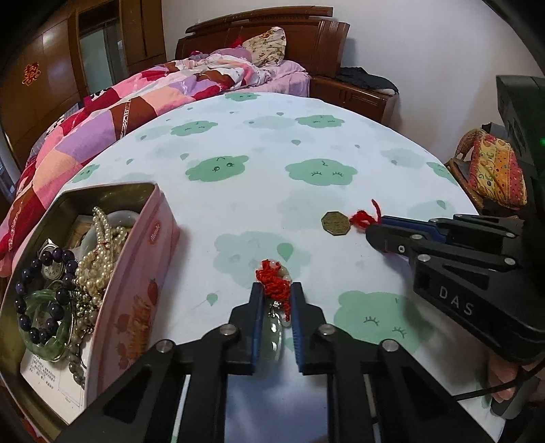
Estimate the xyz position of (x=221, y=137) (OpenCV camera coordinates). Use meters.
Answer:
(-0.068, -0.124, 0.241)

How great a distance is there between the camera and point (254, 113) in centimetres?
28.2

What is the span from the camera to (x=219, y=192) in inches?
7.20

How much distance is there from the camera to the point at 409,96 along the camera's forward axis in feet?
3.41

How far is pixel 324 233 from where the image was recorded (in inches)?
6.12

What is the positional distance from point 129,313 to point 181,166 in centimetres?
17.3

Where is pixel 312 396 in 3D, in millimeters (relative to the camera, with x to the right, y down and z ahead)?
(21, 88, 88)

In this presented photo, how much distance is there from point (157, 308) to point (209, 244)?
0.201 ft

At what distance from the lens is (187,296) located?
4.93 inches

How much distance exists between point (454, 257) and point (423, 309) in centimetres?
6.1

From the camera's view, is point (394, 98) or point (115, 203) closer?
point (115, 203)

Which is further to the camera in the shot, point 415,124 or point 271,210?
point 415,124

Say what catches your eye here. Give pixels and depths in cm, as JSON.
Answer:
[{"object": "pale jade pendant", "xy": [272, 333], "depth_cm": 11.2}, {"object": "cloud-print worktop", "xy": [306, 142], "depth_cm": 23.2}, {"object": "open pink tin", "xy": [136, 283], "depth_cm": 9.8}]

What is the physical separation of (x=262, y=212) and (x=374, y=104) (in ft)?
4.19

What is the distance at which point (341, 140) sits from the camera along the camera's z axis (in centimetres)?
23.7

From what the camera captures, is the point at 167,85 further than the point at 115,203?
Yes

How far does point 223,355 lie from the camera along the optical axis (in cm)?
6.6

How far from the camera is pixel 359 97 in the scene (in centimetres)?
101.4
